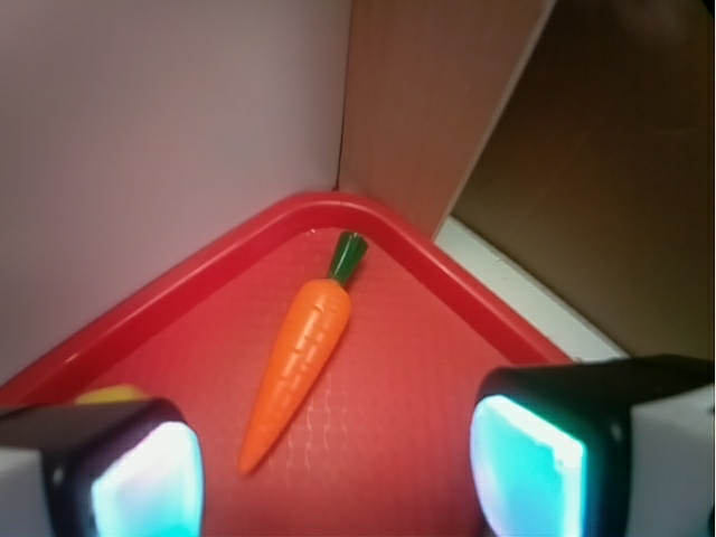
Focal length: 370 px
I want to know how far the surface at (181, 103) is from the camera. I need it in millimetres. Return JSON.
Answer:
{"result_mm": 147}
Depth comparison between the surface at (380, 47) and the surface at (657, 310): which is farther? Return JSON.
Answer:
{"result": "surface at (657, 310)"}
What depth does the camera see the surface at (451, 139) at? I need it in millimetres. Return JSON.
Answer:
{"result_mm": 162}
